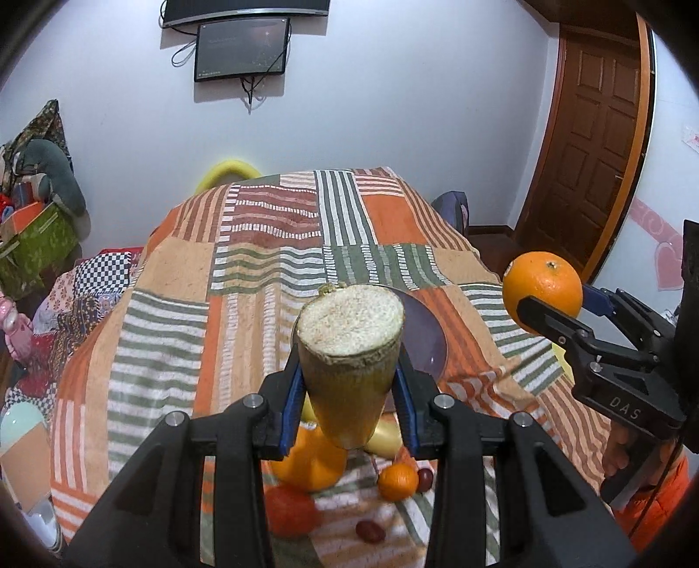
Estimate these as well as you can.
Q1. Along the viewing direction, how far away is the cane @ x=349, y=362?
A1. roughly 7.7 cm

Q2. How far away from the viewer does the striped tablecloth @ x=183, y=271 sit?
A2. roughly 36.8 cm

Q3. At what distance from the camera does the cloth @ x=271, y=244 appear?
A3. roughly 46.4 cm

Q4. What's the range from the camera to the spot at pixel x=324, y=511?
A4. roughly 17.1 cm

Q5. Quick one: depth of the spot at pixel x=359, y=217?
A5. roughly 56.1 cm

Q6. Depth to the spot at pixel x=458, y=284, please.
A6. roughly 45.4 cm

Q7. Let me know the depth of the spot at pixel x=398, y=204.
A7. roughly 62.0 cm

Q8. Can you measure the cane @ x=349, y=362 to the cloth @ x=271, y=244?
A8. roughly 42.2 cm

